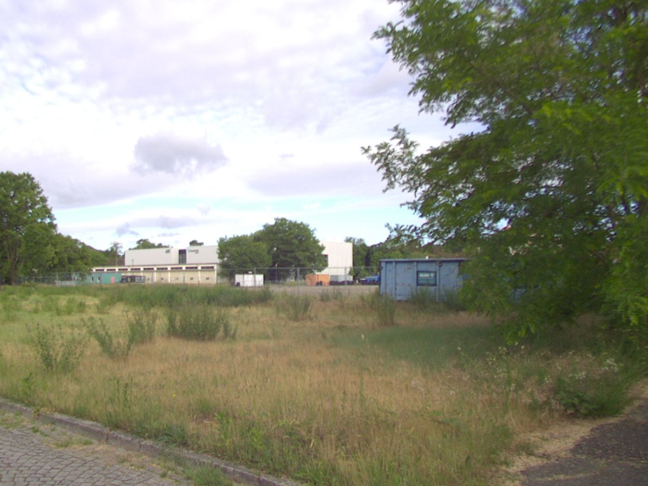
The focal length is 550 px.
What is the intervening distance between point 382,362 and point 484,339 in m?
2.27

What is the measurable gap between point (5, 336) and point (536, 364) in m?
12.2

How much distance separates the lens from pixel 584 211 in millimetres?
9716

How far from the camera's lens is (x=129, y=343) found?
37.6ft

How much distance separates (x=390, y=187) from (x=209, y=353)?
178 inches

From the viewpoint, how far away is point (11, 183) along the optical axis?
49.9 m

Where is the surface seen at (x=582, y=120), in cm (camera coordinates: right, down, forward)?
(239, -111, 571)

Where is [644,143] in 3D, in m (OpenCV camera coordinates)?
(2.97, -0.90, 5.81)

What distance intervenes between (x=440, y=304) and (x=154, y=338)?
393 inches

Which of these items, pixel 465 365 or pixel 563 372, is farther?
pixel 465 365

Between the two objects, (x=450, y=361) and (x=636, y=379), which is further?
(x=450, y=361)

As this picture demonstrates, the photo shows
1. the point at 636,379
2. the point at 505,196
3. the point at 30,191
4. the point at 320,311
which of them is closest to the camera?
the point at 636,379

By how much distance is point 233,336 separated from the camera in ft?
40.5

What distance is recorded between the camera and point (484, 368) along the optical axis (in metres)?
7.81

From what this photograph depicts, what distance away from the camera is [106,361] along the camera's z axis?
9494 mm

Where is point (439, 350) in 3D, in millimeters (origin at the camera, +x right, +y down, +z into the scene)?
(1864, 1726, 9467)

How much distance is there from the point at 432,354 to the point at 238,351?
349 centimetres

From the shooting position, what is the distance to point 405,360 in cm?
884

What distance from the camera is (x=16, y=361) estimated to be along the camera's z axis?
30.3 feet

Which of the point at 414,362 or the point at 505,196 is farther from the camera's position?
the point at 414,362

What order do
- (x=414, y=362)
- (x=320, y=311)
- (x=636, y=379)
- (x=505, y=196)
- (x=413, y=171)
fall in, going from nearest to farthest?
(x=636, y=379)
(x=505, y=196)
(x=414, y=362)
(x=413, y=171)
(x=320, y=311)

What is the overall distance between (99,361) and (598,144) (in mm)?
8171

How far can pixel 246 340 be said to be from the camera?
41.3 feet
